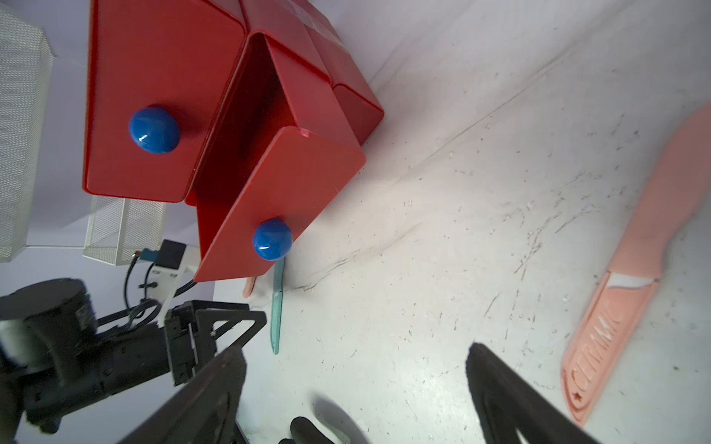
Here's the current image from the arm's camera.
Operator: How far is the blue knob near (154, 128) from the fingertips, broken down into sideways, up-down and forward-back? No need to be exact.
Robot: That's 14 cm to the left, 6 cm up and 12 cm forward.
